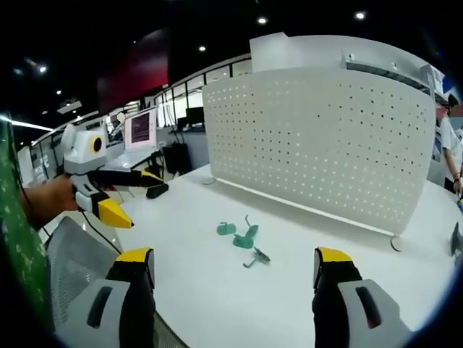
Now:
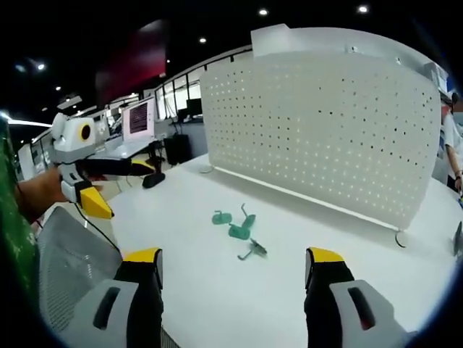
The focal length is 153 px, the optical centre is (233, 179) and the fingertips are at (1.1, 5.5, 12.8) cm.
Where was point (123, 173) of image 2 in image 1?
[132, 184]
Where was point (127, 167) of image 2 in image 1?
[136, 178]
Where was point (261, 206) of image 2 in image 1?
[263, 217]
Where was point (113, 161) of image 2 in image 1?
[123, 173]
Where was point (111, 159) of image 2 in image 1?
[121, 171]
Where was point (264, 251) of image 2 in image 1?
[267, 259]
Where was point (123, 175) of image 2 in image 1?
[132, 186]
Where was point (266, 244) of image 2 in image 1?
[269, 253]
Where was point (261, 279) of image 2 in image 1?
[265, 285]
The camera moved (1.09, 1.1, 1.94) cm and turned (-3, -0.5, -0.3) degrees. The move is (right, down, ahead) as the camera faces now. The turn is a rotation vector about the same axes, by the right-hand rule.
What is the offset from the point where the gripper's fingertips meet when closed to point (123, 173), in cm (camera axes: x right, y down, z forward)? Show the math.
Same point in image 1: (132, 184)
Lens distortion: too large to triangulate
Depth by eye ~ 20.7 cm
Right of the camera ~ -18.4 cm
Down from the camera ~ -1.0 cm
Offset = (right, down, depth) - fingertips = (-18.4, -1.0, 20.7) - (1.1, 5.5, 12.8) = (-19.5, -6.5, 7.9) cm
Between the fingers? no
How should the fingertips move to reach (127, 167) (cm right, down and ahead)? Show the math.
Same point in image 1: (136, 178)
Lens distortion: too large to triangulate
Depth by eye ~ 21.2 cm
Right of the camera ~ -17.8 cm
Down from the camera ~ -2.1 cm
Offset = (right, down, depth) - fingertips = (-17.8, -2.1, 21.2) - (1.1, 5.5, 12.8) = (-18.9, -7.6, 8.4) cm
Between the fingers? no
